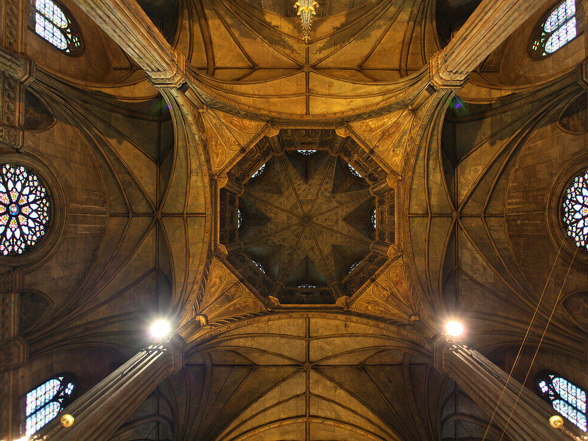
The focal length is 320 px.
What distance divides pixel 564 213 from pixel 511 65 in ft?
21.5

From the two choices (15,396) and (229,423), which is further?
(229,423)

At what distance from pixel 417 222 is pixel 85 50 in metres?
15.9

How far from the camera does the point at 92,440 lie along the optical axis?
6941mm

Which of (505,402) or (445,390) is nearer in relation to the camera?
(505,402)

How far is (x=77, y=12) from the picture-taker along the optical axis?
12845 millimetres

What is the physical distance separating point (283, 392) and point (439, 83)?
15.3 metres

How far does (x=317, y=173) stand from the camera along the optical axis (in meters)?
18.9

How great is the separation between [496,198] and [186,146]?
1371 centimetres

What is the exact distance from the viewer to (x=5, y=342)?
10.8 m

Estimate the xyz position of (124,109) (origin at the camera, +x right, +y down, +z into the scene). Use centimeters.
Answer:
(-720, -471, 1367)

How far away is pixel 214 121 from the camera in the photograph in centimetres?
1381

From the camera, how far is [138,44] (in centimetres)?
859

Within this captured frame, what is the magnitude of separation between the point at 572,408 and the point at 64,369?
64.7 ft

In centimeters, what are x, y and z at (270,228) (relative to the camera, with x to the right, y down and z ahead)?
(-138, 50, 1886)

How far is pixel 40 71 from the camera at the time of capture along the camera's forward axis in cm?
1072

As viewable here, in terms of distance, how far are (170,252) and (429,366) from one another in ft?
45.0

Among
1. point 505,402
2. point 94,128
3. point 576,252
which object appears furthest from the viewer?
point 94,128

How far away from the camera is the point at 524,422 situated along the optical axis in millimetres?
6468

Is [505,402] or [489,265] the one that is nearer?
[505,402]

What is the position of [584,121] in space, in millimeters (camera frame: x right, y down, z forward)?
(10108, -3439, 10605)

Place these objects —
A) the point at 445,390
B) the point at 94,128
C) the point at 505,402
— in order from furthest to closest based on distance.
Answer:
the point at 445,390, the point at 94,128, the point at 505,402

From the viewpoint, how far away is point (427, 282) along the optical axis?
45.3ft
